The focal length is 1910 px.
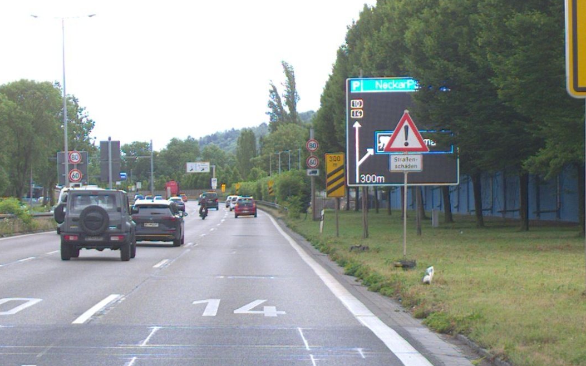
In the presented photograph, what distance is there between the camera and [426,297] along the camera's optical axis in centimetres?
2688

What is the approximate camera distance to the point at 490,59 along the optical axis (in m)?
55.1

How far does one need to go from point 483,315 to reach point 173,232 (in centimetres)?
3624

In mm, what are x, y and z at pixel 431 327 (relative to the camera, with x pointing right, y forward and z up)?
(1599, 22045, -1663)

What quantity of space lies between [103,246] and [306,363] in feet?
89.4

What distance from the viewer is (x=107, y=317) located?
75.6 ft

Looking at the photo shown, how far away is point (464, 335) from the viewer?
826 inches

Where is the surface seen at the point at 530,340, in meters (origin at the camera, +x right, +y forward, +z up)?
(2.30, 18.51, -1.52)

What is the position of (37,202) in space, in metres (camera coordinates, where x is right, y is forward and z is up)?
(-10.65, 79.31, -0.80)

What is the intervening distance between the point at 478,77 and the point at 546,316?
3424 cm

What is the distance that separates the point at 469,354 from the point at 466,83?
3758cm

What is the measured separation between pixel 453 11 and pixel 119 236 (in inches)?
688

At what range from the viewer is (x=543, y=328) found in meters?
19.5

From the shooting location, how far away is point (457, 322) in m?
21.7

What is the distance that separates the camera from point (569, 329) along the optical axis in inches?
758

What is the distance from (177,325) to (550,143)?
34.3 meters

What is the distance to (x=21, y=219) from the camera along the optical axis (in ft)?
231

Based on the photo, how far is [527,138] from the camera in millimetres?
54731
